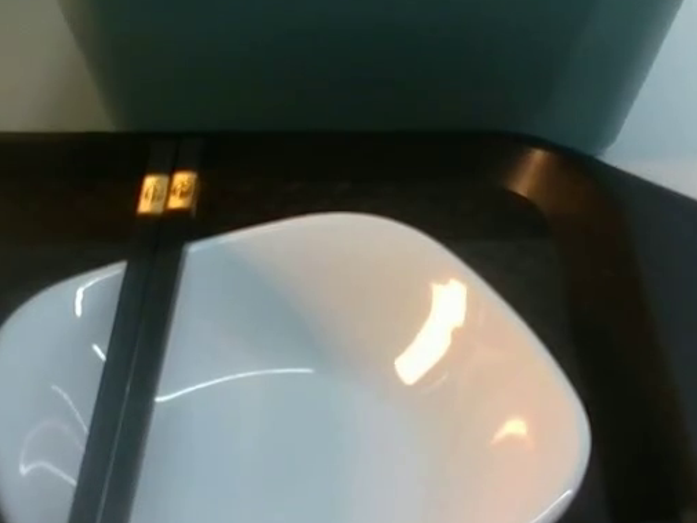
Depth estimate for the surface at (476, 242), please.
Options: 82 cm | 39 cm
39 cm
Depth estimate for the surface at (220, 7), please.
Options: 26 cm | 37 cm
37 cm
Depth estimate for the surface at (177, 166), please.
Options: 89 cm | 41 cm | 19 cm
41 cm
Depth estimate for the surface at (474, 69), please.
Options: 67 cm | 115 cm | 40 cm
40 cm
